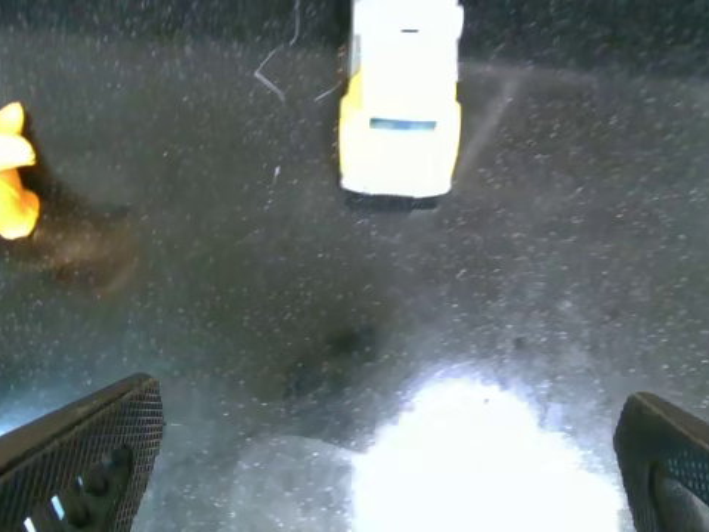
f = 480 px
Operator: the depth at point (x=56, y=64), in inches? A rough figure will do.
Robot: Somewhere near 11 in.
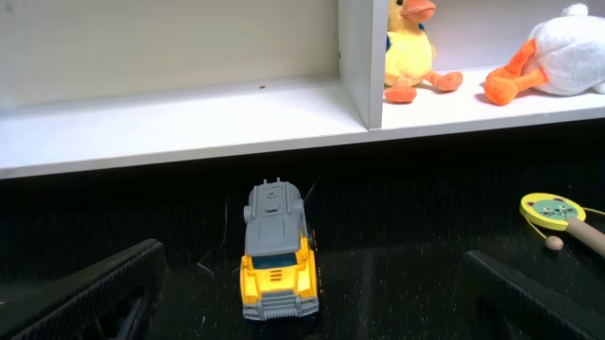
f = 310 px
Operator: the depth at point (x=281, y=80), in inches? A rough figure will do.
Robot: Somewhere near 17 in.
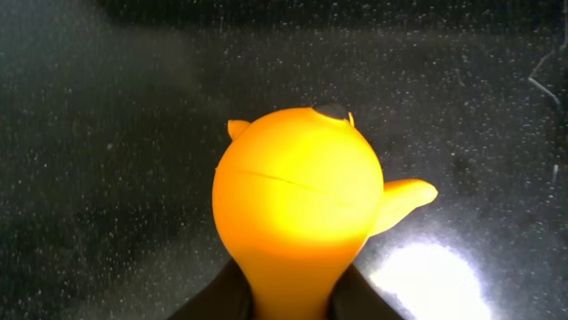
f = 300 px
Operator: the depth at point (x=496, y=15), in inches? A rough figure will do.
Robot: Somewhere near 8 in.
